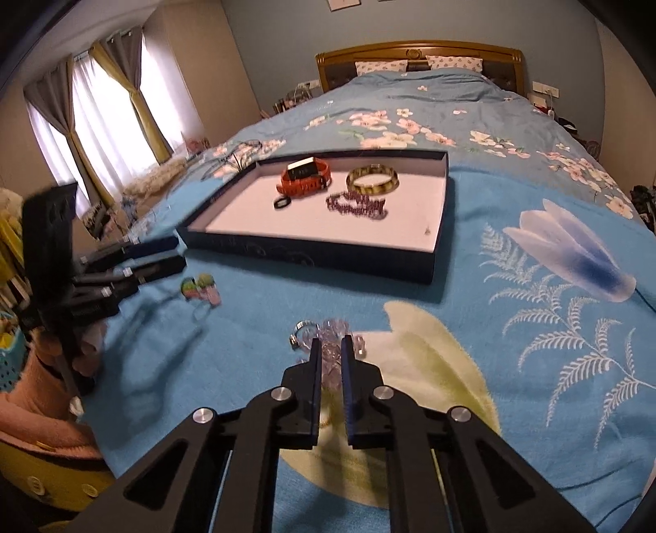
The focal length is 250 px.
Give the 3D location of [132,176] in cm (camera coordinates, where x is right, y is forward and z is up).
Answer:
(-191.8, 172.6, 105.4)

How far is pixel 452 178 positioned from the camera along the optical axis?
0.830ft

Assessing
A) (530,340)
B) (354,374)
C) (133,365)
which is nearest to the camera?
(354,374)

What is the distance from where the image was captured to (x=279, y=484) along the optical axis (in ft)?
0.34

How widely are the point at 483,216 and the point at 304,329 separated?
0.19m

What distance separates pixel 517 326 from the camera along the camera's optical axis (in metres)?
0.13

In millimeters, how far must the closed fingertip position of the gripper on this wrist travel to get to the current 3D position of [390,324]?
49

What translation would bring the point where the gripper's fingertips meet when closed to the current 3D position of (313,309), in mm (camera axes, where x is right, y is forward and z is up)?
(-12, 52, 18)

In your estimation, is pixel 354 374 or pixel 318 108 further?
pixel 318 108

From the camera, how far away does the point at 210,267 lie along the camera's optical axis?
24.9 cm

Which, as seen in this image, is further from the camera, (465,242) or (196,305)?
(196,305)

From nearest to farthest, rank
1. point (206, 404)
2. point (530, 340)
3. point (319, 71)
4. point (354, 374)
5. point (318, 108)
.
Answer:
point (354, 374) < point (530, 340) < point (206, 404) < point (318, 108) < point (319, 71)

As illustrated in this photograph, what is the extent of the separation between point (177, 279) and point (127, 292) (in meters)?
0.12

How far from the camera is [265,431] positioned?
6.0cm

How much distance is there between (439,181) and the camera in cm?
25.7

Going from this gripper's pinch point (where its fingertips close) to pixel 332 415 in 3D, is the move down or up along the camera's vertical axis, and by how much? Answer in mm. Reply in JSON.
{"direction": "down", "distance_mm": 37}

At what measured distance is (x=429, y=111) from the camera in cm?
74.1

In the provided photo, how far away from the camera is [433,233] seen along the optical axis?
203 mm

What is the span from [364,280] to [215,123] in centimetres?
271.8

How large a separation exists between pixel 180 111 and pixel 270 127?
1.74m

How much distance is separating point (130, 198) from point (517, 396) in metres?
2.48

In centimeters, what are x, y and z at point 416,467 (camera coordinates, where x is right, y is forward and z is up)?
(2.1, 4.6, -4.4)

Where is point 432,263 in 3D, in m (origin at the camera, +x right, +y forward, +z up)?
(0.067, 0.154, 0.013)

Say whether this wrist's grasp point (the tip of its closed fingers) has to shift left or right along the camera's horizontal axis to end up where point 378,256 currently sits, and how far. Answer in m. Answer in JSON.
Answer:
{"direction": "right", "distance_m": 0.032}

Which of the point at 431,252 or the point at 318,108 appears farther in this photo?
the point at 318,108

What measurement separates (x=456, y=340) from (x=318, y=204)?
8.09 inches

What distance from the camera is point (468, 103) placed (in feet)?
2.83
